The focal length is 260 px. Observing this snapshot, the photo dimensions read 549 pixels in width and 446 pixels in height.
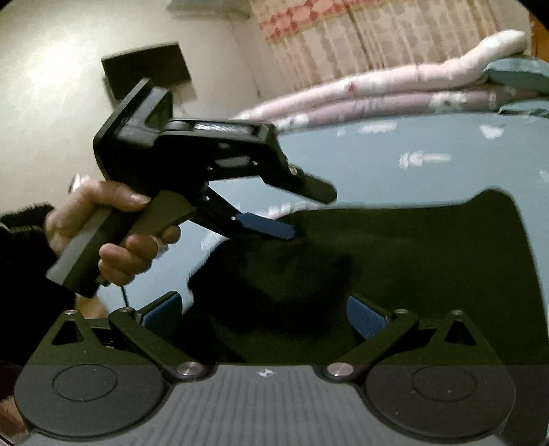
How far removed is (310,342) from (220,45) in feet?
9.88

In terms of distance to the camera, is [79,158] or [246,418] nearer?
[246,418]

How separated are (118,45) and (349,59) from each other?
2.12 m

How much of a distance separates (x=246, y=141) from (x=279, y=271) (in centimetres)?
12.9

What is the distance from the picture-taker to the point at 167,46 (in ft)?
5.36

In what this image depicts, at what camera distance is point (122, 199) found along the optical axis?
0.544ft

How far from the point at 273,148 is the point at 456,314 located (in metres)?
0.13

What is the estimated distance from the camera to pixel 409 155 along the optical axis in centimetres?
46.5

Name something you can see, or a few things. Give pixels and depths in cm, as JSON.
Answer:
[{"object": "black garment", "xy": [412, 268], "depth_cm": 18.8}]

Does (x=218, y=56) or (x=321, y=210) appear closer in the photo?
(x=321, y=210)

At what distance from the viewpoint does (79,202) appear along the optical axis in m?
0.16

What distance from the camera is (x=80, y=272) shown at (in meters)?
0.15

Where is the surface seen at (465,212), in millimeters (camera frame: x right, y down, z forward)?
(214, -24, 214)

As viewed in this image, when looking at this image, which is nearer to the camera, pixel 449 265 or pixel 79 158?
pixel 449 265

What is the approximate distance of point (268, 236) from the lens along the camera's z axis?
10.40 inches

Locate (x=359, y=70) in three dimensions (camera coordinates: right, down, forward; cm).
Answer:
(89.6, -160.9, 200.3)

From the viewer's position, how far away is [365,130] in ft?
2.56

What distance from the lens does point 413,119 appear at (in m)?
0.75
